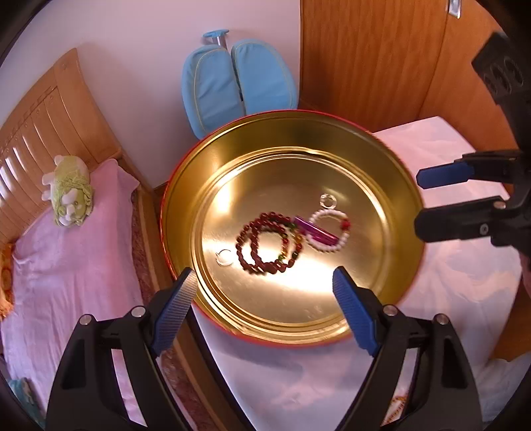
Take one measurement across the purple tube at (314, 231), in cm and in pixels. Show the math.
Real size ~ 5.8 cm
Edge pixels: (293, 220), (336, 243)
Size in pixels = sqrt((336 - 293)**2 + (243 - 220)**2) = 49 px
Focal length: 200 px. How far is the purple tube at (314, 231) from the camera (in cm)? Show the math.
Distance = focal length * real size / size in pixels = 200 * 5.8 / 49 = 23.7 cm
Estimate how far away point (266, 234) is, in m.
0.242
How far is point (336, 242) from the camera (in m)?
0.227
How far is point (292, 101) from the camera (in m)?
0.707
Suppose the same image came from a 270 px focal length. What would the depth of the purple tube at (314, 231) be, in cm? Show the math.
Distance = focal length * real size / size in pixels = 270 * 5.8 / 49 = 32.0 cm
